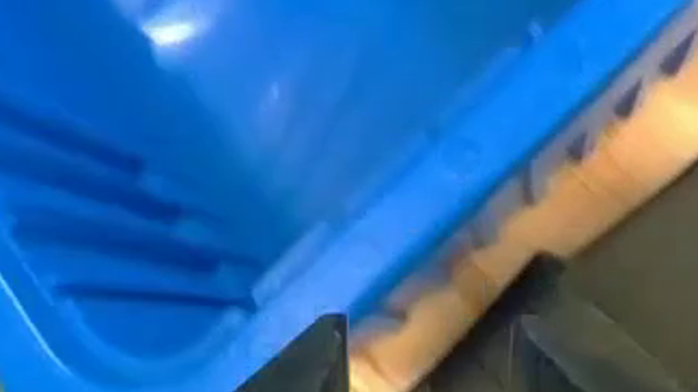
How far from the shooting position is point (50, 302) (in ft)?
0.624

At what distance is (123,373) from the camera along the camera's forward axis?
0.593 ft

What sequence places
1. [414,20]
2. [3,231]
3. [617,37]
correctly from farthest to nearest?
[414,20] > [3,231] > [617,37]

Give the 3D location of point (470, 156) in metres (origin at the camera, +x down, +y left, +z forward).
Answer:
(-0.009, -0.028, 0.162)

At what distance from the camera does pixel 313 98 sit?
38.0 centimetres

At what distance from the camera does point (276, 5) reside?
0.397m

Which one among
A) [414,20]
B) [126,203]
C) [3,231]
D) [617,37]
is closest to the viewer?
[617,37]

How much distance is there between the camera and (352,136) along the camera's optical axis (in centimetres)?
36.8

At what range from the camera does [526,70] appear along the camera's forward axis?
0.162 metres

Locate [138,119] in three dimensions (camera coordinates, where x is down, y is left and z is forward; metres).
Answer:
(-0.041, 0.113, 0.388)

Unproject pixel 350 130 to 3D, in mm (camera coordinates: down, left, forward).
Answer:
(-34, -1, 370)

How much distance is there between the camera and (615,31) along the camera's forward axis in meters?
0.159

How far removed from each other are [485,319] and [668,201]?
0.100 metres

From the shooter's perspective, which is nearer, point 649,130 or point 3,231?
point 3,231

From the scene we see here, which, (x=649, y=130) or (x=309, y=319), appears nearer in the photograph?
(x=309, y=319)

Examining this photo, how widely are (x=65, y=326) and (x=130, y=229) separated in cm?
8.4

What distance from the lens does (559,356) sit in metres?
0.088

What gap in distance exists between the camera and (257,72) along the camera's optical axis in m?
0.393

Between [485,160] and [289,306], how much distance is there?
0.188 ft

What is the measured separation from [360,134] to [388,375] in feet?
0.407

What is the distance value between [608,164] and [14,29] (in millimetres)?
299

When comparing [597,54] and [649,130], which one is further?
[649,130]

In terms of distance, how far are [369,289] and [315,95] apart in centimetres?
22.9
